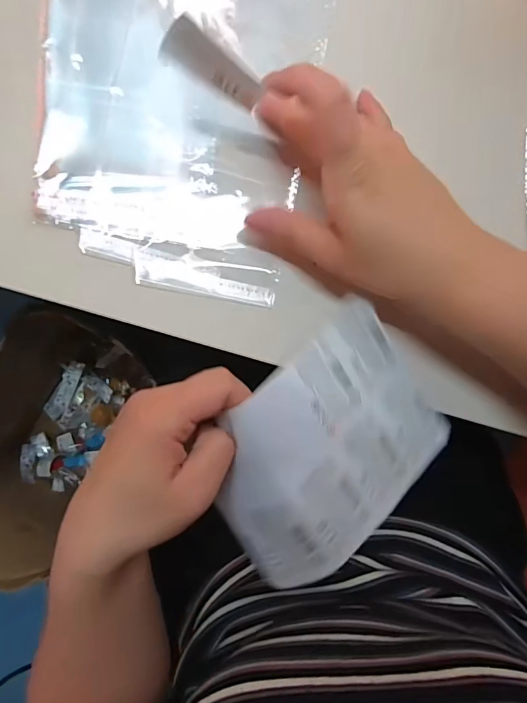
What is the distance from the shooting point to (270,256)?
0.972 ft

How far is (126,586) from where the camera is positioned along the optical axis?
0.268m

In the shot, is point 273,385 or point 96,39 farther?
point 96,39

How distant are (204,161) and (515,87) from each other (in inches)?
8.46

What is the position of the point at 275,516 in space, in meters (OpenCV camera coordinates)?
(0.007, 0.097, 0.258)

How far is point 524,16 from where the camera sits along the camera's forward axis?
29.6cm

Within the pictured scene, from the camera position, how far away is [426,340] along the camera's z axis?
310 millimetres

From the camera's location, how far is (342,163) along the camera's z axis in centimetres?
23.2

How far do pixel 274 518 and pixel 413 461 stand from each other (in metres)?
0.105

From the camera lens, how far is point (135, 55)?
0.933 ft

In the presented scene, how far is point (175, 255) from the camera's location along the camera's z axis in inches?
11.45

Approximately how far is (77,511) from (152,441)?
0.216 feet

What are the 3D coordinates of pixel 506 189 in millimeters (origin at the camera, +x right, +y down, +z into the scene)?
(165, -110, 309)

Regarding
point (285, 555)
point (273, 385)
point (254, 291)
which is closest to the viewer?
point (273, 385)

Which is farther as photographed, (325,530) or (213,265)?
(213,265)

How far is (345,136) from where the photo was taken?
22.5cm

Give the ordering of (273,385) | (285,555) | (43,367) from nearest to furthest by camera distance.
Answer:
(273,385) → (285,555) → (43,367)

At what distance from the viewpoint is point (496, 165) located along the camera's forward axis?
310 mm

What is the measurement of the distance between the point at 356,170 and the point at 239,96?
0.280ft

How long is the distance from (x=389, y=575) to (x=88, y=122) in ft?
1.299

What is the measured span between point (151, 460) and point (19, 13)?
0.970 ft

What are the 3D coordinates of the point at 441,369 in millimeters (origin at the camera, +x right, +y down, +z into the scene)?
(123, 13, 311)

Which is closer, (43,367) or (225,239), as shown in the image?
(225,239)
